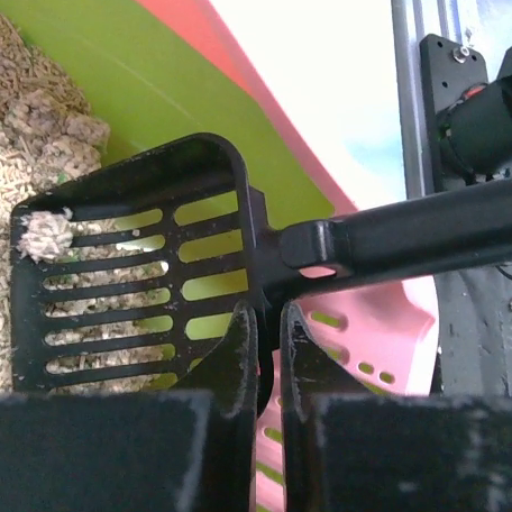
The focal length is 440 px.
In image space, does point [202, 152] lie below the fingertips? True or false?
false
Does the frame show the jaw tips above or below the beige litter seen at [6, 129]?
below
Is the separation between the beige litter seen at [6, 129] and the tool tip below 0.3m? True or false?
true
